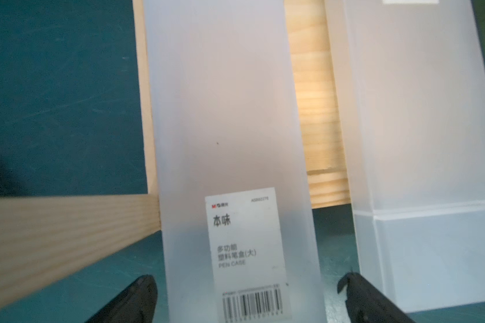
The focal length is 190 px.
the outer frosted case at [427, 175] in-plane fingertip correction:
Right by 0.093 metres, then up by 0.035 metres
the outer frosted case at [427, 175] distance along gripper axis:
0.026 metres
